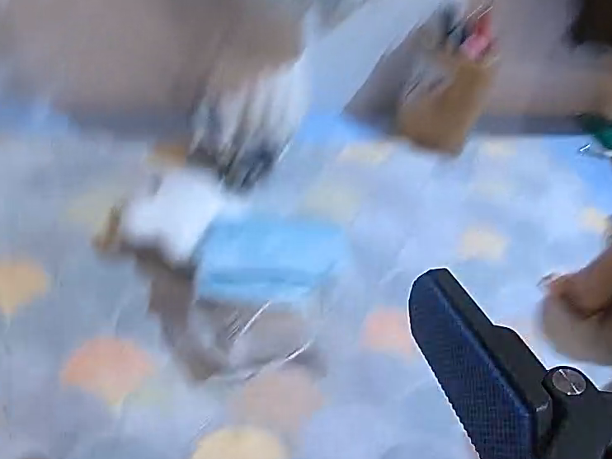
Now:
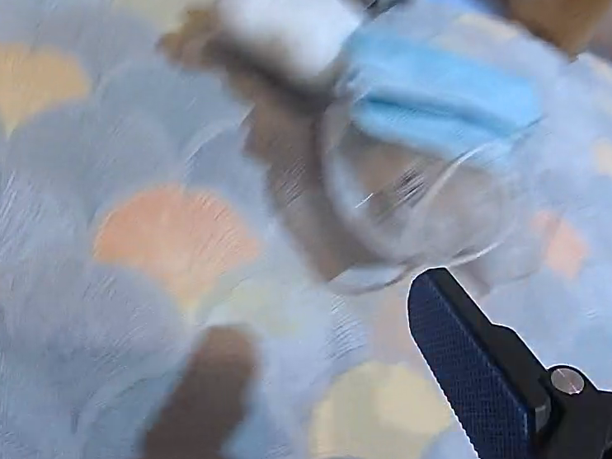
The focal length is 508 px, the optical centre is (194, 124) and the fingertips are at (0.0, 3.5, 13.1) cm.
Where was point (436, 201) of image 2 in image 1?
[252, 334]
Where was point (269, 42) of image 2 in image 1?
[152, 243]
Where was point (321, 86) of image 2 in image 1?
[188, 264]
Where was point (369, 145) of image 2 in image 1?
[212, 305]
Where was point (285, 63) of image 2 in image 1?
[164, 254]
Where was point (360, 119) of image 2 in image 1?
[203, 292]
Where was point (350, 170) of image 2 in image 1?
[205, 318]
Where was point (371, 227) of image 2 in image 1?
[218, 351]
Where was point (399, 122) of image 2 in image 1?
[229, 288]
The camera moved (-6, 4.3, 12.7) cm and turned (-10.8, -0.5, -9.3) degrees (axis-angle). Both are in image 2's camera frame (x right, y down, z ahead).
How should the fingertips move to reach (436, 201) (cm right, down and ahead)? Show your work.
In image 1: (252, 334)
Lens distortion: too large to triangulate
Depth by eye ≈ 15.5 cm
Right of the camera ≈ 8.1 cm
Down from the camera ≈ 2.6 cm
From the fingertips = (right, down, depth) − fingertips = (8.1, 2.6, 15.5) − (0.0, 3.5, 13.1) = (8.1, -0.9, 2.4) cm
Would the fingertips close on that exact spot? no
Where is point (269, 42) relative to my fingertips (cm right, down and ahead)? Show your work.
In image 1: (152, 243)
Lens distortion: small
Without the rotation = (152, 243) rotated by (10.8, 0.5, 9.3) degrees = (147, 138)
Disparity in x = 147 − 269 = -122 px
Pixels from centre = 147 − 194 = -47 px
Depth = (focal length × move right − pixels from centre × move ahead) ÷ disparity = (508 × (-6) − (-47) × 12.7) ÷ (-122) = (-3048 − (-596.9)) ÷ (-122) = -2451.1 ÷ (-122) = 20.1 cm
Right of the camera = (x − centre x) × depth ÷ focal length = (269 − 194) × 20.1 ÷ 508 = 3.0 cm
Down from the camera = (y − centre y) × depth ÷ focal length = (42 − 124) × 20.1 ÷ 508 = -3.2 cm
From the fingertips = (right, down, depth) − fingertips = (3.0, -3.2, 20.1) − (0.0, 3.5, 13.1) = (3.0, -6.7, 7.0) cm
Would the fingertips close on that exact spot? no
